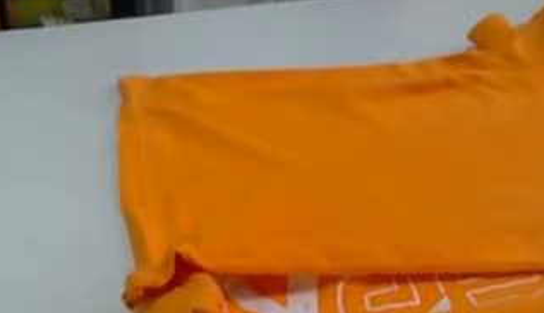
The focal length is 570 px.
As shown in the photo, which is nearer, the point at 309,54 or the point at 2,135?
the point at 2,135

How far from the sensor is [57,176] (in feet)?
1.190

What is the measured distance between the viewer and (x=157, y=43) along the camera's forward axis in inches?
22.73

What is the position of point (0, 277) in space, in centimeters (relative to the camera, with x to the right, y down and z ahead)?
(-14.4, 6.4, 27.8)

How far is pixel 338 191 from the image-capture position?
35.8 centimetres

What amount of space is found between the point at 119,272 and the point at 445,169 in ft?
0.720

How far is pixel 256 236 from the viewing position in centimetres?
31.6

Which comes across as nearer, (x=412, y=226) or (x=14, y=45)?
(x=412, y=226)

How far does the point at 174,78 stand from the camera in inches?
18.97

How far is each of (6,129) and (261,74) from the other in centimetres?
21.4

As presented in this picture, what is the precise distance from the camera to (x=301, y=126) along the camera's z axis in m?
0.424

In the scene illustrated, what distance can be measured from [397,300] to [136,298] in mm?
125

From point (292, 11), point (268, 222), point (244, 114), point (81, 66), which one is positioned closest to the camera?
point (268, 222)

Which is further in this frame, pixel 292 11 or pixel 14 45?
pixel 292 11

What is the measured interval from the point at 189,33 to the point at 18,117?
22.7cm

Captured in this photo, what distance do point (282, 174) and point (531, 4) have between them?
0.463m

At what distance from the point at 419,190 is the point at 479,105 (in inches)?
5.14

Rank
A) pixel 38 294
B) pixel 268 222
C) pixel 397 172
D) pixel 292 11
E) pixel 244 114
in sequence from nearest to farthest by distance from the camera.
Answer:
1. pixel 38 294
2. pixel 268 222
3. pixel 397 172
4. pixel 244 114
5. pixel 292 11

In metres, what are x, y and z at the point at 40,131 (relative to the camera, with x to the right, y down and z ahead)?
(-0.178, -0.020, 0.415)

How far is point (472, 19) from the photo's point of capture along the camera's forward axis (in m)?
0.646

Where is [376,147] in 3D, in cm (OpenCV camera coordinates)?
(7.0, -0.6, 40.5)

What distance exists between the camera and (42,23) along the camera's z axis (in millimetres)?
1613

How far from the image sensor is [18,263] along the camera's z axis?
288mm
